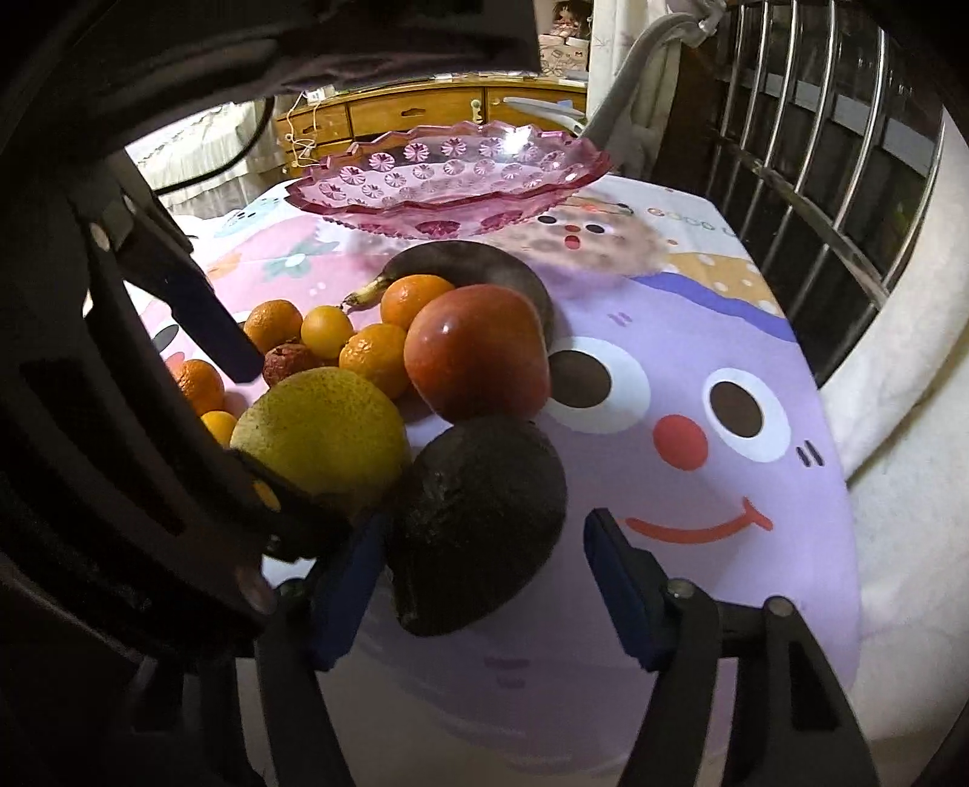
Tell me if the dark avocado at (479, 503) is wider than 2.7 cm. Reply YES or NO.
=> YES
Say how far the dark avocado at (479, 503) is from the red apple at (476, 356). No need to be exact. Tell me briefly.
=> Straight line: 5 cm.
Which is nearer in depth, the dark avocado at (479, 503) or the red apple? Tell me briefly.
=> The dark avocado, it seems.
